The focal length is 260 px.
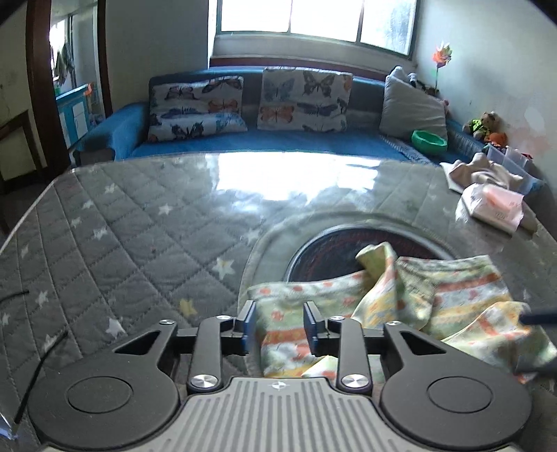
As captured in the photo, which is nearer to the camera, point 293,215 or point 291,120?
point 293,215

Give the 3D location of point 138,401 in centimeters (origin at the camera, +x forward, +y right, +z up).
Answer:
(4.7, -3.4, -3.8)

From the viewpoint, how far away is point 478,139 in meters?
1.442

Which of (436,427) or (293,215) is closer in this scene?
(436,427)

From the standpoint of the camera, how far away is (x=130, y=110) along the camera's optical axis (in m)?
1.258

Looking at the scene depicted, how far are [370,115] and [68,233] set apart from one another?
1.987 metres

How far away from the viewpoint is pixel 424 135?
1.541 meters

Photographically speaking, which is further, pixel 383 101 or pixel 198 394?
pixel 383 101

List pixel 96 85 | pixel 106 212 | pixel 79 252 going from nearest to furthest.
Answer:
pixel 79 252, pixel 106 212, pixel 96 85

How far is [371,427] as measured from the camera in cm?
4.3

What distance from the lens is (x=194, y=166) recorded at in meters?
0.438

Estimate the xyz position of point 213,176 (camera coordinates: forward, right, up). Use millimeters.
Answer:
(415, -112, 115)

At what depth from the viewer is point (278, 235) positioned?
0.321m

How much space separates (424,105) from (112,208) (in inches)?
84.57

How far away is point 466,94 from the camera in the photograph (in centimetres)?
154.3

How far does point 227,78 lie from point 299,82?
0.480 metres

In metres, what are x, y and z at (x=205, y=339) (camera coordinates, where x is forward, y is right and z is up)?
(0.083, -0.026, -0.033)

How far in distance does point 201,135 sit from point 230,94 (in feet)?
1.218

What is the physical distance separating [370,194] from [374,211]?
0.157 ft

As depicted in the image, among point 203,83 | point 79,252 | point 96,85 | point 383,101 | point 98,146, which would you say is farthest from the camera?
point 96,85

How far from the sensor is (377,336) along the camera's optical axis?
9.0cm

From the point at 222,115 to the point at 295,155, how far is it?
1.221m

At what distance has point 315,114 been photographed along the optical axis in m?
1.564
